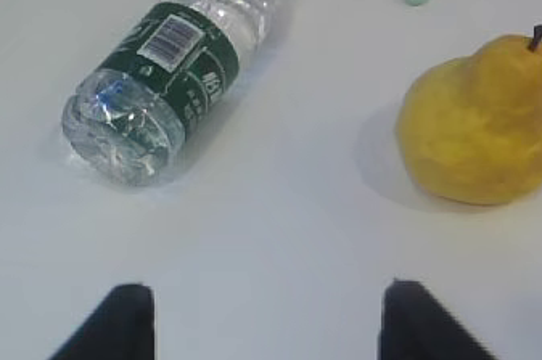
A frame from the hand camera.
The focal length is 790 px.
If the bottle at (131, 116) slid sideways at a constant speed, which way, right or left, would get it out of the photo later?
right

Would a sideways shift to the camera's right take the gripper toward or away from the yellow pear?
toward

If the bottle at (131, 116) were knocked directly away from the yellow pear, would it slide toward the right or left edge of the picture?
left

